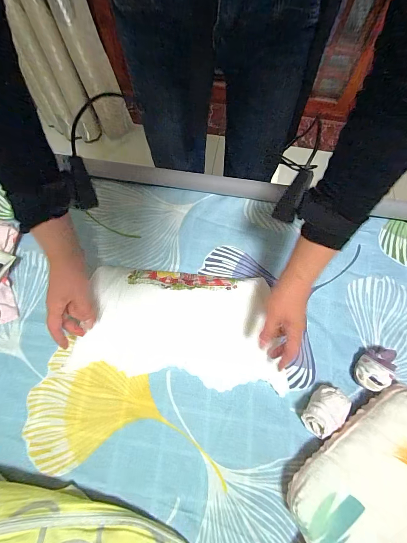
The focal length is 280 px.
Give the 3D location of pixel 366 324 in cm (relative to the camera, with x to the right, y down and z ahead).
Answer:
(28.7, 9.3, 49.9)

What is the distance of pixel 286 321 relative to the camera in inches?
15.00

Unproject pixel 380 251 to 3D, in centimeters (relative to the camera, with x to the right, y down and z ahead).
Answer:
(33.2, -3.8, 53.1)

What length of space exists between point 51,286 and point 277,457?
42.3 centimetres

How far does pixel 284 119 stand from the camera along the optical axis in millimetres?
510

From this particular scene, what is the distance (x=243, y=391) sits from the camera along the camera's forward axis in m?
0.468

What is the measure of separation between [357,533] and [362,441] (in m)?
0.108

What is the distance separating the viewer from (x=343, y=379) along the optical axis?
46.9cm

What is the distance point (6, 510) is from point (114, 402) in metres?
0.173

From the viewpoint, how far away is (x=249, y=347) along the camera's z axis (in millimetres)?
472

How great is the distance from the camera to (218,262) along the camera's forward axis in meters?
0.538

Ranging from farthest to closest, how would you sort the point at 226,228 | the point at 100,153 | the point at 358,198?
the point at 100,153, the point at 226,228, the point at 358,198

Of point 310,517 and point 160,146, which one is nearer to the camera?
point 310,517

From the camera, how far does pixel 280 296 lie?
376 millimetres

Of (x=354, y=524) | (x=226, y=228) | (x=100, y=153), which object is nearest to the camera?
(x=354, y=524)

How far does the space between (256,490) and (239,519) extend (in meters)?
0.044

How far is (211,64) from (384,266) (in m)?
0.445

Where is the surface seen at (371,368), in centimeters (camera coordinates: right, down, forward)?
(26.2, 15.2, 44.3)

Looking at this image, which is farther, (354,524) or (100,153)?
(100,153)

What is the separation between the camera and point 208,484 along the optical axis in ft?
1.409

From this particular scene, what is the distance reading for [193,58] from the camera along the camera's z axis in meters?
0.405

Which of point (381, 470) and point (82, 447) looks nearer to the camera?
point (381, 470)

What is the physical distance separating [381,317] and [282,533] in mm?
366
